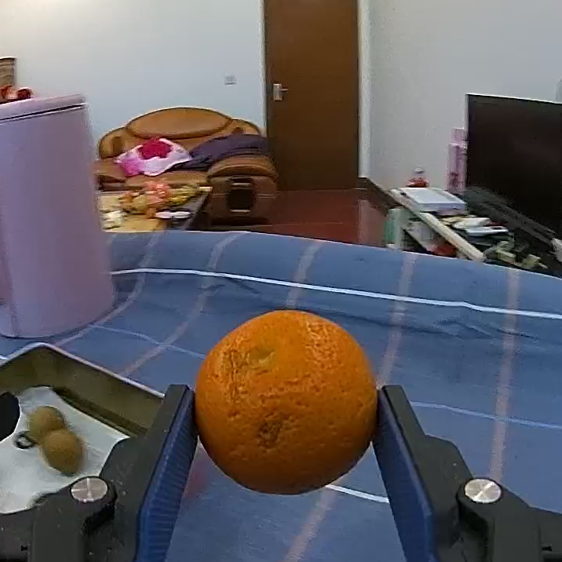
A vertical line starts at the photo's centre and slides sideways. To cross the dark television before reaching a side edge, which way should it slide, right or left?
right
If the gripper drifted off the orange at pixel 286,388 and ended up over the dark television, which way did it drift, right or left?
right
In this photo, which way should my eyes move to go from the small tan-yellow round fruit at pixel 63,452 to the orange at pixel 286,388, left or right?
right
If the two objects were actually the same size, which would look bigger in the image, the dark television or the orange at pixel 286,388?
the orange
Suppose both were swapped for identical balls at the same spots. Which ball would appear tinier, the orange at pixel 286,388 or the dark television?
the dark television
